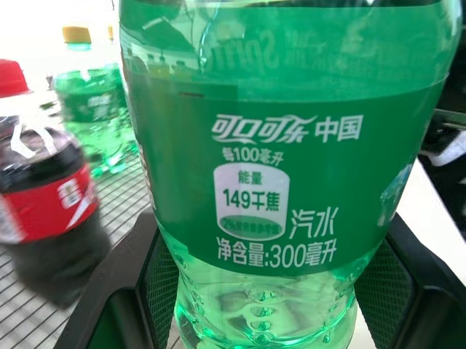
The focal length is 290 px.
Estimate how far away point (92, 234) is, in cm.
19.1
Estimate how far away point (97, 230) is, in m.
0.197
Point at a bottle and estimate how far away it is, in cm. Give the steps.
Pixel: (86, 89)
Edges: (69, 27), (109, 171)
Span in pixels = √((109 - 69)² + (171 - 27)²) = 149 px
Actual span ≈ 15.1 cm
Depth = focal length × actual span / span in pixels = 290 × 15.1 / 149 = 29.4 cm
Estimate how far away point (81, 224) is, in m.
0.180
